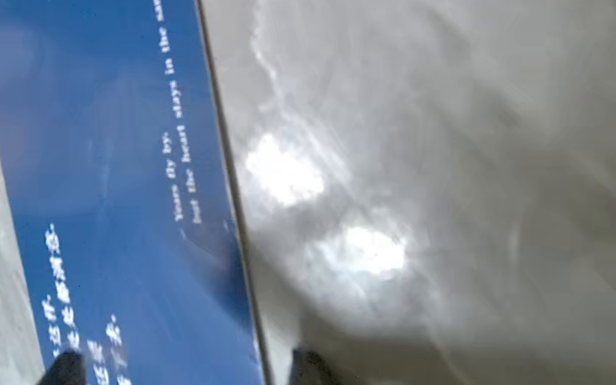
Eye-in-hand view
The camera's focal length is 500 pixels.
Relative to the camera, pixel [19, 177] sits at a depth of 0.14 m.
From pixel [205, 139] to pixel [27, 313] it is 0.11 m.
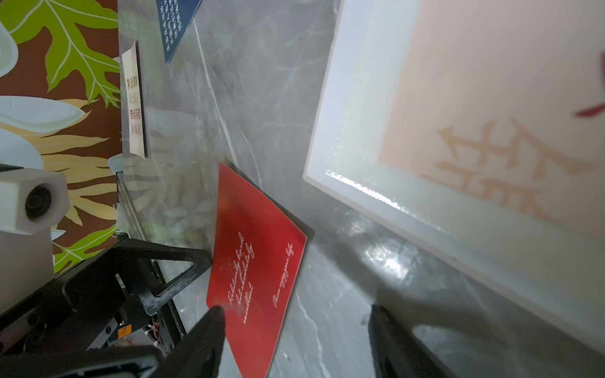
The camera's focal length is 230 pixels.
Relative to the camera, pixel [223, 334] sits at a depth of 0.09 m.
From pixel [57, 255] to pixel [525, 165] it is 0.78 m.
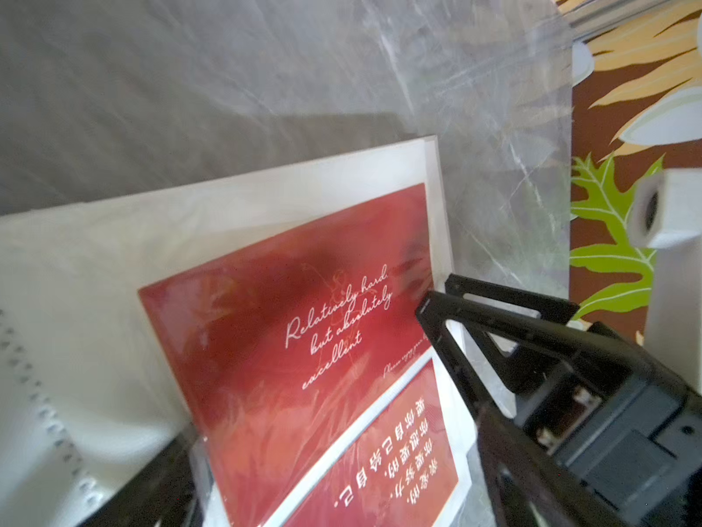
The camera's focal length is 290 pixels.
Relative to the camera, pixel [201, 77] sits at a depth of 0.11 m.
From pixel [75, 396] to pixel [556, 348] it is 0.16 m.
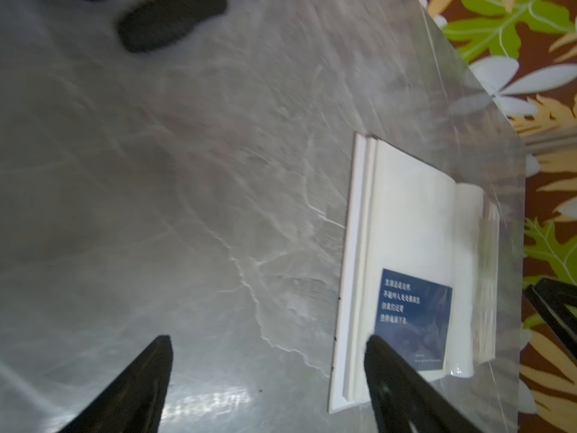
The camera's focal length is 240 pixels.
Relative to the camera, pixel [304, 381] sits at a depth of 0.21 m.
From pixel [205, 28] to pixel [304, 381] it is 0.26 m.
